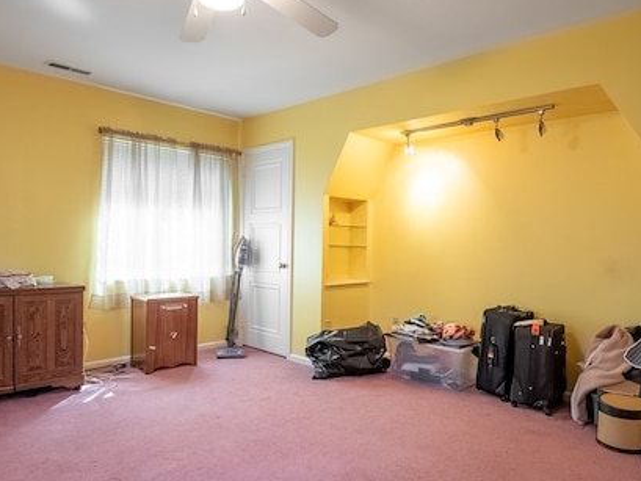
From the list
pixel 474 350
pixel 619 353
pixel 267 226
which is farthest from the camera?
pixel 267 226

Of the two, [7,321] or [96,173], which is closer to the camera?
[7,321]

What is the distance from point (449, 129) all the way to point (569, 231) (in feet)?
4.51

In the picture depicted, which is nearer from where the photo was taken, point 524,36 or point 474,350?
point 524,36

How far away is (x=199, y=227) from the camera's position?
17.1 feet

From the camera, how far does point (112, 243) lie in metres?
4.57

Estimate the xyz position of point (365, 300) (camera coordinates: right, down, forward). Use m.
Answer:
(0.52, 0.68, 5.35)

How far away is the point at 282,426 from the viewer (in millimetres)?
3142

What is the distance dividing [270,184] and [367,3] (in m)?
2.70

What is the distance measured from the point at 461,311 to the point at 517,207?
1.12 meters

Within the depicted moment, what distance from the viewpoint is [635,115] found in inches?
115

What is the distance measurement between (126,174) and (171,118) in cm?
84

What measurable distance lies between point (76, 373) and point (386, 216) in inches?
133

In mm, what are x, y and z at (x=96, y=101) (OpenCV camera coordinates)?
(-2149, -1333, 4534)

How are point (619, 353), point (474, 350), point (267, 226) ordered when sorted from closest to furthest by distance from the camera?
point (619, 353) → point (474, 350) → point (267, 226)

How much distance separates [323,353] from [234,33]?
2.81 metres

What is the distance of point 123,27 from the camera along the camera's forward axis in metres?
3.23

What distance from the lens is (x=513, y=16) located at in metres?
3.03

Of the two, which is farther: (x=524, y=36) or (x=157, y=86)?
(x=157, y=86)

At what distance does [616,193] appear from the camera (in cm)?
367

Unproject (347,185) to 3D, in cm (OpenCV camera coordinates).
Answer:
(28, -58, 500)

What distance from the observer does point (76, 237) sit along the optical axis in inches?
173

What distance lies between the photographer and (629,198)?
3.61 metres
